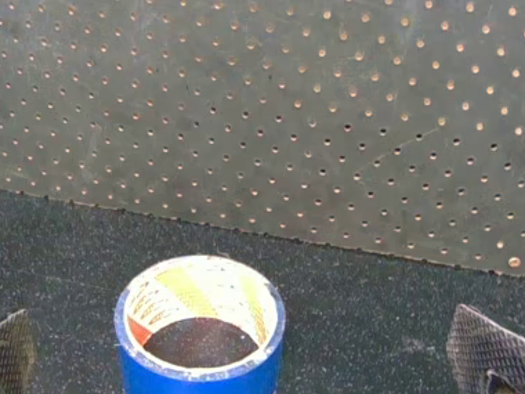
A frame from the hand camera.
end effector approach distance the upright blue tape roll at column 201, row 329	139 millimetres.
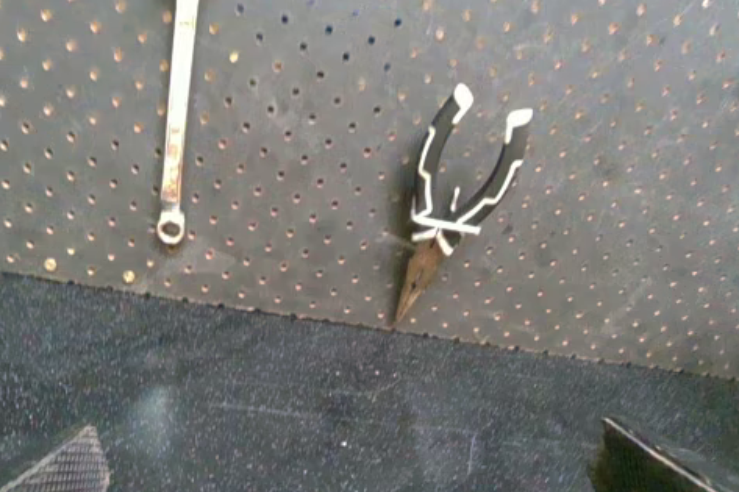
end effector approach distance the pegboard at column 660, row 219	282 millimetres.
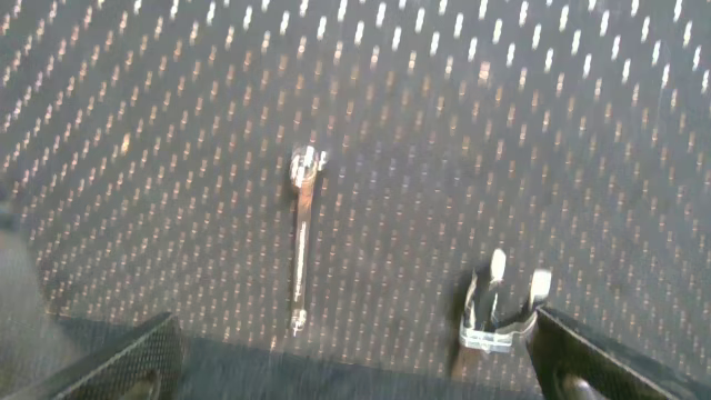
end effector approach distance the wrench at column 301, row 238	193 millimetres.
